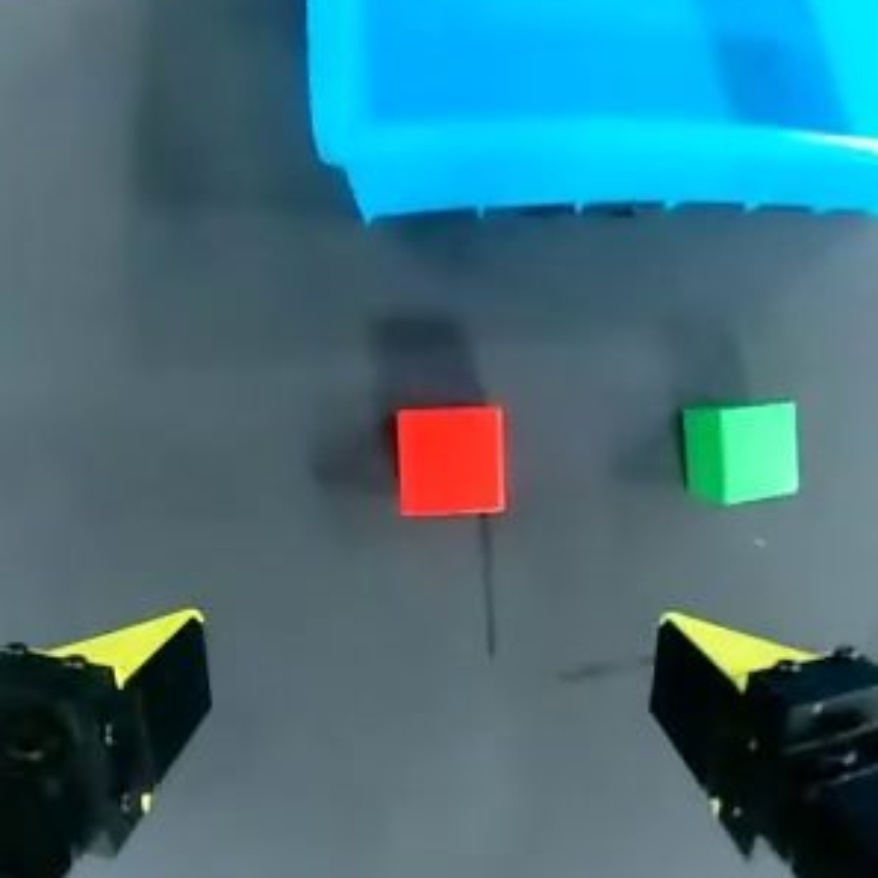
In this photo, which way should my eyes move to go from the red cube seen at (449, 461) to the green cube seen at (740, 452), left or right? right
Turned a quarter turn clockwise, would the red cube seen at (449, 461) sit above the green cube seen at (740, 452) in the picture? yes
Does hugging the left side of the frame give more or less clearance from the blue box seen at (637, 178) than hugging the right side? more
